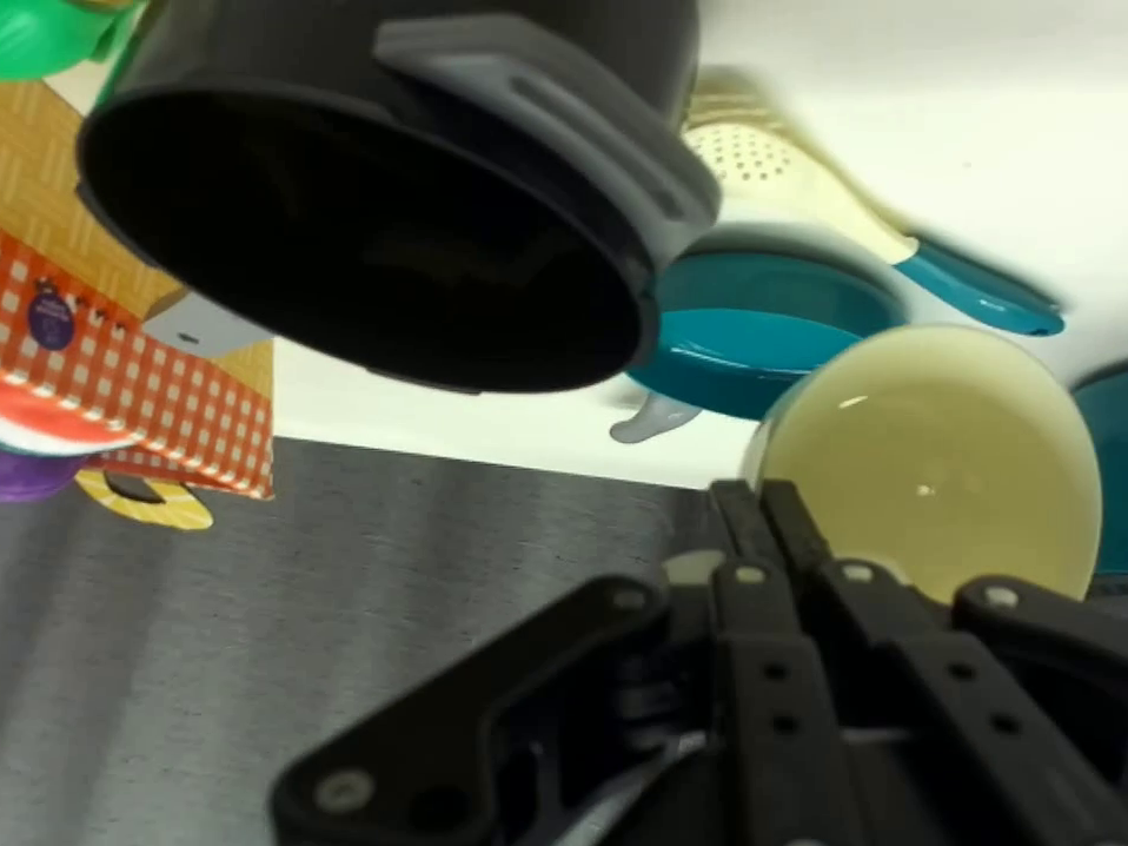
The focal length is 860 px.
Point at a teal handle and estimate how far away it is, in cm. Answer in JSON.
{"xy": [981, 288], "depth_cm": 28.1}
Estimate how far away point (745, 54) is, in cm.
21.9
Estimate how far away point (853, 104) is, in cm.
22.8
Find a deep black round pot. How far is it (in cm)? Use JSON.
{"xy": [267, 53], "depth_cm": 12.5}
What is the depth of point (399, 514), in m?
1.15
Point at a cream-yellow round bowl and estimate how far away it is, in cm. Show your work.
Position in the image: (940, 460)
Edge pixels: (791, 390), (1102, 528)
Apparent span = √((1102 - 791)² + (528 - 390)²) = 340 px
True span ≈ 7.3 cm
Distance from the camera = focal length × true span / apparent span = 860 × 7.3 / 340 = 18.5 cm
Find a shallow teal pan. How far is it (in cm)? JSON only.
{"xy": [762, 339], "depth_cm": 34.9}
